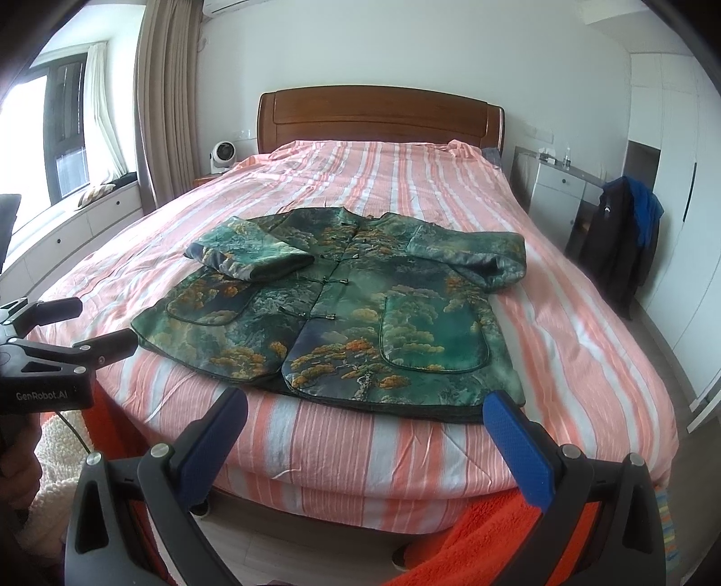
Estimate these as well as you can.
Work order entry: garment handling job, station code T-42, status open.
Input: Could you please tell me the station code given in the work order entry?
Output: T-42
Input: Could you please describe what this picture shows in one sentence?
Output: A green patterned jacket is laid out on a bed with pink and white striped bedding in a bedroom, with black gripper parts visible in the foreground.
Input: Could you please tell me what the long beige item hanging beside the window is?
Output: It is a curtain.
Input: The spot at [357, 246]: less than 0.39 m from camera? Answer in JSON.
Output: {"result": false}
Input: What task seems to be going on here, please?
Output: Folding a jacket
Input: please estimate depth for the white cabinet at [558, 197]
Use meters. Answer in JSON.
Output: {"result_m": 1.43}
